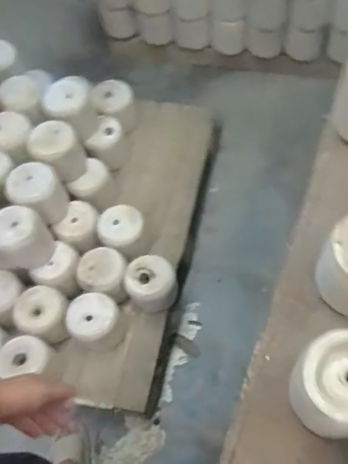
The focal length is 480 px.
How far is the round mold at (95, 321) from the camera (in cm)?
130.3
